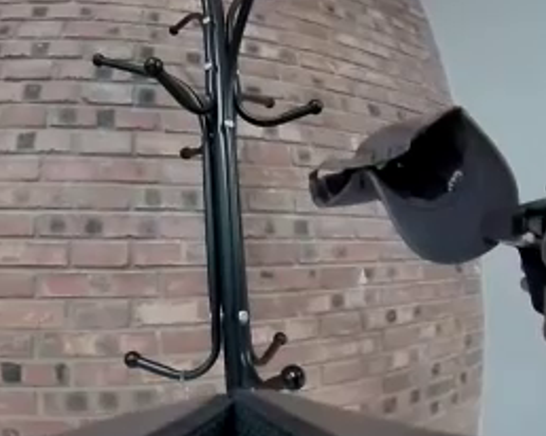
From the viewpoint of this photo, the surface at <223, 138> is 0.427 metres away.
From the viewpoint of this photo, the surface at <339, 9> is 1.009 metres away.
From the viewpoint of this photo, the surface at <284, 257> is 0.745 metres away.
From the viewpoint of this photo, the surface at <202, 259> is 0.661 metres away.
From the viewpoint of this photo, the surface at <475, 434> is 0.942 metres away.
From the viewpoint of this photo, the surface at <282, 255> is 0.743 metres away.
